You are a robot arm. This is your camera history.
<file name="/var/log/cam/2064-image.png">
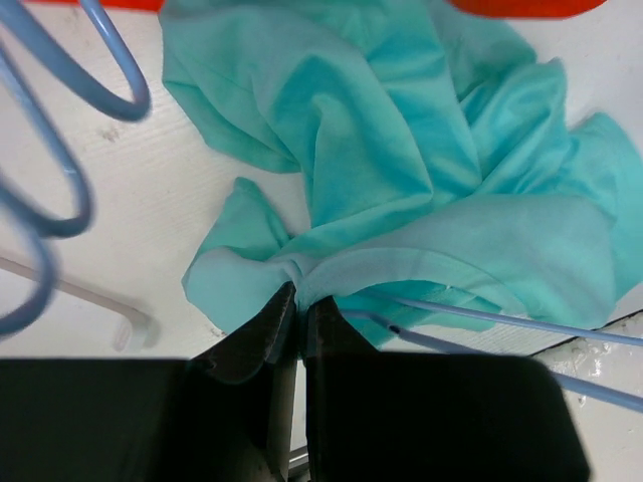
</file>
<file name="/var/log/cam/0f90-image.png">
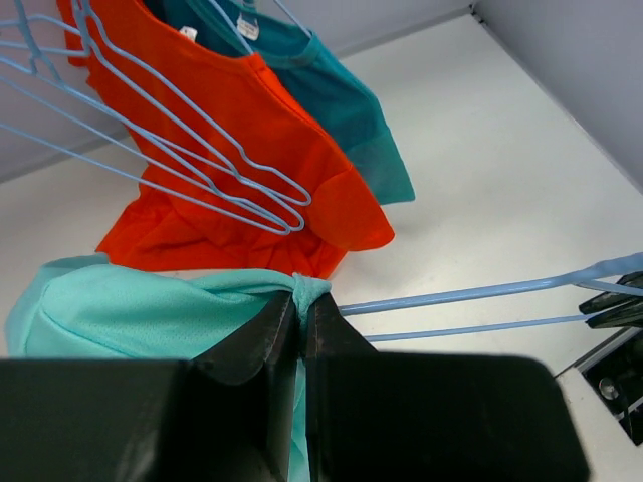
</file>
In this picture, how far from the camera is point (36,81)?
approximately 575 mm
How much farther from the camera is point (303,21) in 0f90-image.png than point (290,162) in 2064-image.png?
410 mm
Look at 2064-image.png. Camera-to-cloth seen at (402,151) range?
approximately 268 mm
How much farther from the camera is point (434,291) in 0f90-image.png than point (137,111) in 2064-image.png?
325 mm
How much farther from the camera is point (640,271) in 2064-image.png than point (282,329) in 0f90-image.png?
258 mm
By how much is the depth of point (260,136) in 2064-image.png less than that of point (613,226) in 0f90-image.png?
400 mm
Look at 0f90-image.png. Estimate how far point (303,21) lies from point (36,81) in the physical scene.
approximately 454 mm
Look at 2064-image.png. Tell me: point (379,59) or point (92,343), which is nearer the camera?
point (379,59)
